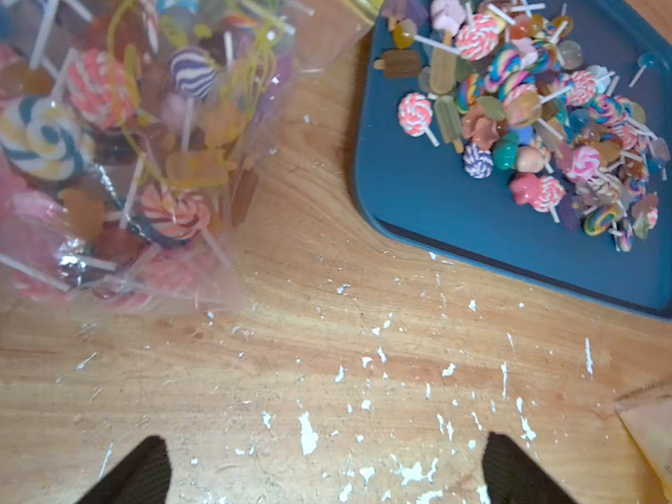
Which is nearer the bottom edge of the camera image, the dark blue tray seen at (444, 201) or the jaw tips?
The jaw tips are closer to the bottom edge than the dark blue tray seen at (444, 201).
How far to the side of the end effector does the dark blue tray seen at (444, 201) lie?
Roughly 8.1 cm to the right for the dark blue tray seen at (444, 201).
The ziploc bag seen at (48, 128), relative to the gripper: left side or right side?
I'm going with left.
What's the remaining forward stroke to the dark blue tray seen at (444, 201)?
About 16.7 cm along the axis.
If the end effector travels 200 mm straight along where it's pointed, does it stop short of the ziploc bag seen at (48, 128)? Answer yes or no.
No.
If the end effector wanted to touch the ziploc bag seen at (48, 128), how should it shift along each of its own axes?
In the end effector's own frame, reaching the ziploc bag seen at (48, 128) takes a move of 9.7 cm to the left, 6.5 cm up and 7.1 cm forward.
